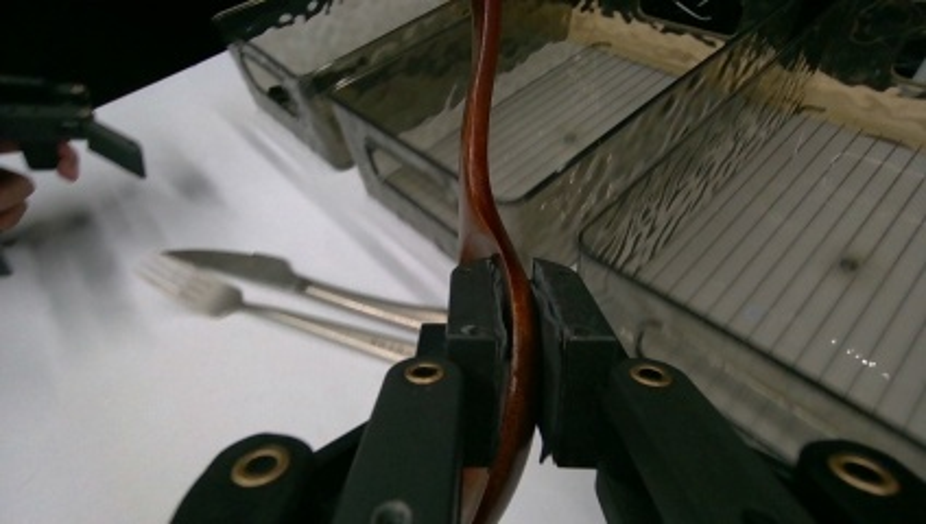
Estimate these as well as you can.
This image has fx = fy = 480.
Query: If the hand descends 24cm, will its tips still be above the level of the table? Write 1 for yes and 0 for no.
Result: 0
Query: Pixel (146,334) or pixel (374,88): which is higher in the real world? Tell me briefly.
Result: Pixel (374,88) is higher.
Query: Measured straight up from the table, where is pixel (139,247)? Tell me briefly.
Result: It's 0.0cm up.
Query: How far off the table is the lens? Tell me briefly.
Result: The camera is at 20.9cm.
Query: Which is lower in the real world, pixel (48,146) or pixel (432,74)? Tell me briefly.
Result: Pixel (432,74) is lower.
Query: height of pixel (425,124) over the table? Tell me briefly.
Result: Its height is 1.7cm.
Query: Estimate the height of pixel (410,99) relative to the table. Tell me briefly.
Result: It's 4.1cm up.
